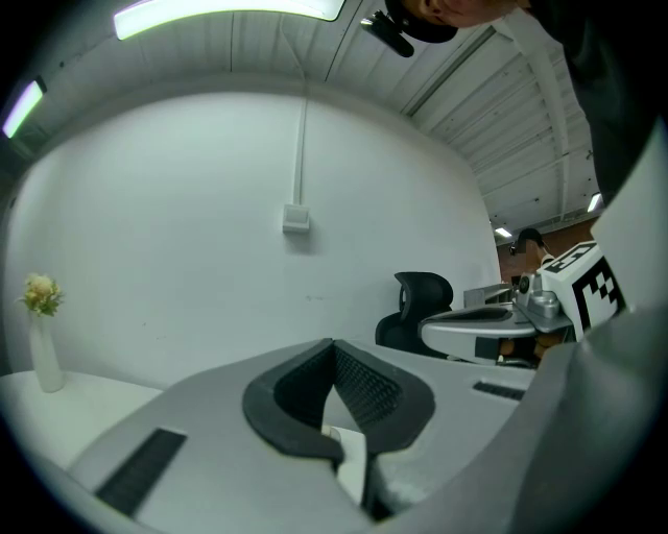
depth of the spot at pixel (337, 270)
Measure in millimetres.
543
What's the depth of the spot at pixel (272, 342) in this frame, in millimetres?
434
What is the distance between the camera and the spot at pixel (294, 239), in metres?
0.507
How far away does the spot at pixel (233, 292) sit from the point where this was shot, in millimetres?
418
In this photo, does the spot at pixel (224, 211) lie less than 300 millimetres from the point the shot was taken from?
no
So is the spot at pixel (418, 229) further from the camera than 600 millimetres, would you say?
yes
